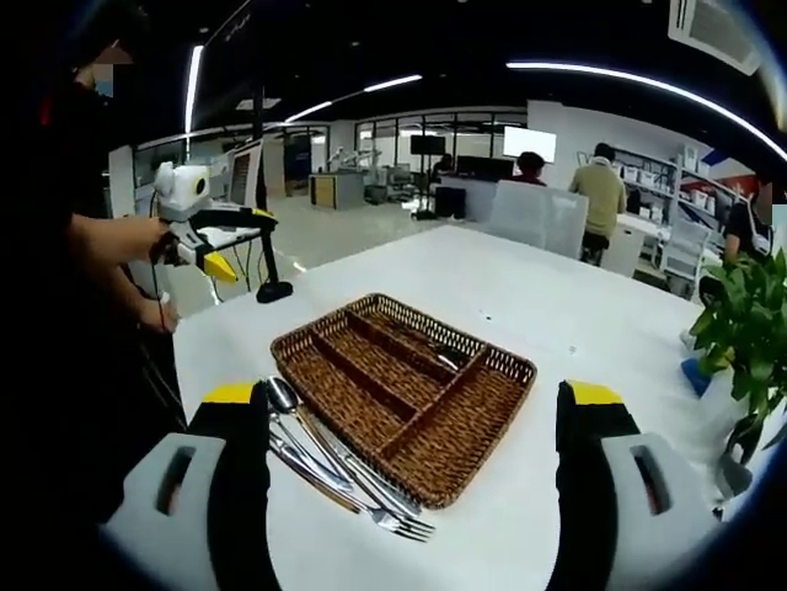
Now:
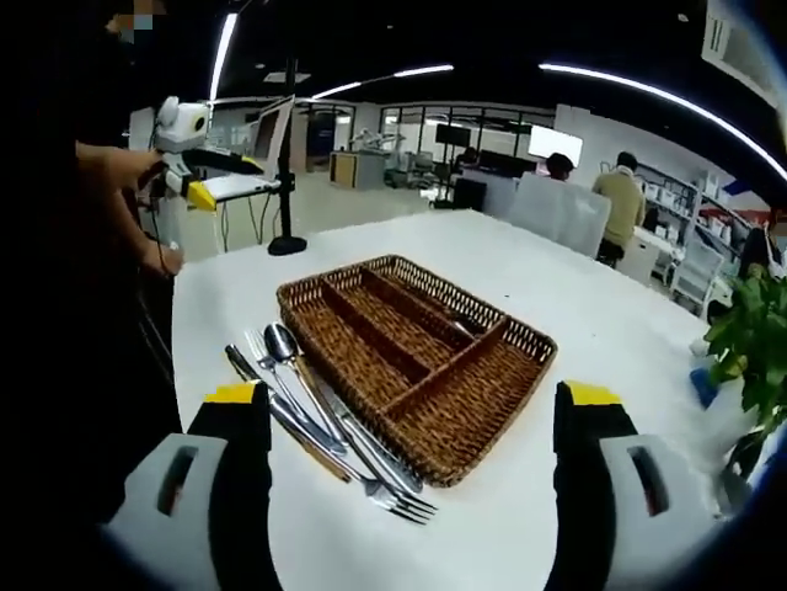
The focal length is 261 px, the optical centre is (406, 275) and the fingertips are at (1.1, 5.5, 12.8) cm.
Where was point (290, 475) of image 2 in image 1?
[306, 509]
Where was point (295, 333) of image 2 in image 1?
[293, 385]
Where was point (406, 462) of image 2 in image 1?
[404, 491]
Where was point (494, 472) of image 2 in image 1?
[485, 490]
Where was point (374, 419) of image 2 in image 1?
[371, 459]
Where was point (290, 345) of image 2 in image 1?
[290, 396]
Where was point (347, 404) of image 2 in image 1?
[348, 446]
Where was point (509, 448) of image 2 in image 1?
[497, 468]
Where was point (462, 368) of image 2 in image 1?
[448, 400]
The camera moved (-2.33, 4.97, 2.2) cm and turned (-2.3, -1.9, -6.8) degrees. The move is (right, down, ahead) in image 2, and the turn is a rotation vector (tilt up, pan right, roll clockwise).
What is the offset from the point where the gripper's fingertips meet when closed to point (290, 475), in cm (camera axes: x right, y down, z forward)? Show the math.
Match in image 1: (306, 509)
Lens distortion: too large to triangulate
Depth ≈ 17.5 cm
Right of the camera ≈ -11.0 cm
Down from the camera ≈ 19.0 cm
From the fingertips = (right, down, depth) - fingertips = (-11.0, 19.0, 17.5) - (1.1, 5.5, 12.8) = (-12.1, 13.5, 4.7) cm
Between the fingers? no
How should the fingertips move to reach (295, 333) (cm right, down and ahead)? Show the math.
Match in image 1: (293, 385)
Lens distortion: too large to triangulate
Depth ≈ 33.2 cm
Right of the camera ≈ -15.3 cm
Down from the camera ≈ 8.0 cm
From the fingertips = (right, down, depth) - fingertips = (-15.3, 8.0, 33.2) - (1.1, 5.5, 12.8) = (-16.4, 2.5, 20.4) cm
Between the fingers? no
